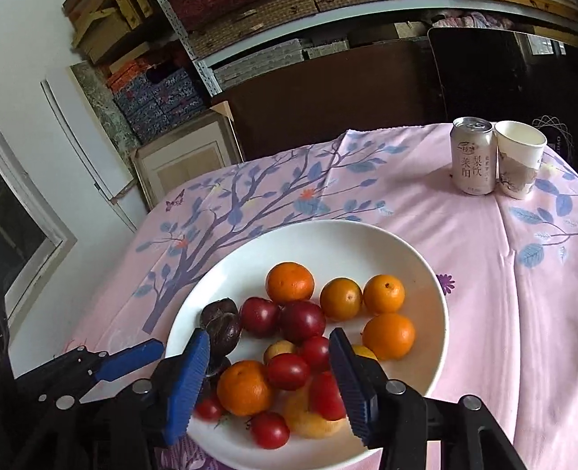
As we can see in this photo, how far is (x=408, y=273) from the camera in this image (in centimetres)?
22.9

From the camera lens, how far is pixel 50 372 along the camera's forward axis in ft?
0.40

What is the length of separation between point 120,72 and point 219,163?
2.808 feet

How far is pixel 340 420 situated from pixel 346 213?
0.26 metres

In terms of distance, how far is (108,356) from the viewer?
15.4 cm

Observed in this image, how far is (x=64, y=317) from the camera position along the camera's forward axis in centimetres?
90.3

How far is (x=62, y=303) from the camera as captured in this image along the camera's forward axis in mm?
910

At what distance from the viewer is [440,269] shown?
0.24 m

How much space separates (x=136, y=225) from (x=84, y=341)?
1215mm

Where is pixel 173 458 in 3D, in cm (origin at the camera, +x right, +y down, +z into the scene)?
(-10.6, 20.7, 17.6)

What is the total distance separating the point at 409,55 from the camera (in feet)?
2.58

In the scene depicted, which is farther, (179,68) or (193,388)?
(179,68)

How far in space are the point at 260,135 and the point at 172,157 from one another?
0.47m

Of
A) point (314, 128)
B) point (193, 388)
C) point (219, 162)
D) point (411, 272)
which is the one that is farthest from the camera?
point (219, 162)

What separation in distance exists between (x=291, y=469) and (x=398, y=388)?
118 mm

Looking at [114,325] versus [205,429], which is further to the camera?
[114,325]

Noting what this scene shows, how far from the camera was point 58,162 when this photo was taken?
96.3 cm

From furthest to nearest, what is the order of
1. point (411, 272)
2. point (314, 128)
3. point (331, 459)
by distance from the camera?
point (314, 128)
point (411, 272)
point (331, 459)

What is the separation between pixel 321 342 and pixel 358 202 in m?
0.23

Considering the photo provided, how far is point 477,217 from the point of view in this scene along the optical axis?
0.27 m

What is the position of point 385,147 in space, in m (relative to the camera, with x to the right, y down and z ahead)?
(0.172, -0.158, 0.452)

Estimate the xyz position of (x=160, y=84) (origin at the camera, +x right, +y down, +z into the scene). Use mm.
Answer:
(-638, -803, 1153)

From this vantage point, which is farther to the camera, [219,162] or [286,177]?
[219,162]
